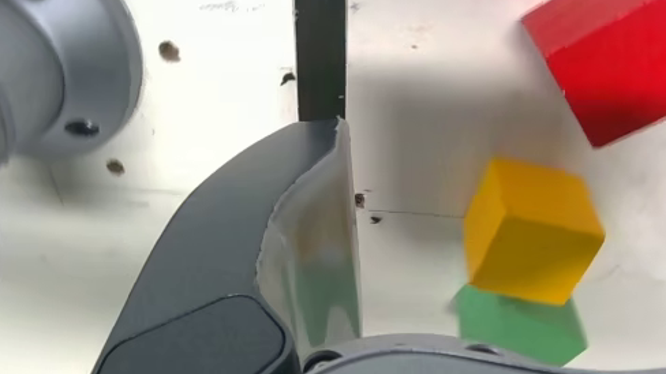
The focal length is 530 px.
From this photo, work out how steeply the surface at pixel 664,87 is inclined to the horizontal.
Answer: 1 deg
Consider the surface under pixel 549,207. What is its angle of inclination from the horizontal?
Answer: 89 deg
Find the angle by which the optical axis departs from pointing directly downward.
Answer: 37 deg
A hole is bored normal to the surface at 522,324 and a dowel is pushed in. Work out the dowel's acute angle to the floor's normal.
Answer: 40 deg
